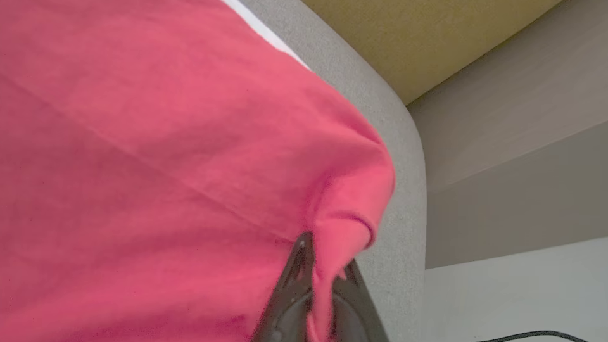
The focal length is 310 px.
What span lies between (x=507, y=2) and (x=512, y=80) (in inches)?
3.24

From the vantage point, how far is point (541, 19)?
0.372 metres

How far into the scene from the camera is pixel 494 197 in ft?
1.208

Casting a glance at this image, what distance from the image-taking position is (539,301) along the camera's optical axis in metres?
0.393

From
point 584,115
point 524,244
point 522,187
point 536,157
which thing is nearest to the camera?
point 584,115

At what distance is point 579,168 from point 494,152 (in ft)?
0.266

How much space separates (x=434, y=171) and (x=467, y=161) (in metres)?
0.044

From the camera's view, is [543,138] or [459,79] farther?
[459,79]

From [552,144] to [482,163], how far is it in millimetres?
67

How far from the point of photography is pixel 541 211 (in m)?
0.365

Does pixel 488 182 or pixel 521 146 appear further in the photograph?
pixel 488 182

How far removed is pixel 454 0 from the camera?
359mm

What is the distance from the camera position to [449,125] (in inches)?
16.41

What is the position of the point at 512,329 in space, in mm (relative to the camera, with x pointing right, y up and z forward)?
(296, -223, 400)

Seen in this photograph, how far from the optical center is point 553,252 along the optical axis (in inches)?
16.23

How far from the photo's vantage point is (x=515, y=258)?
0.449m

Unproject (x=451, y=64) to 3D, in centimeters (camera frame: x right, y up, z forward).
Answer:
(19.4, 13.9, 42.2)

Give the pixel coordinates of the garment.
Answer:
(132, 183)
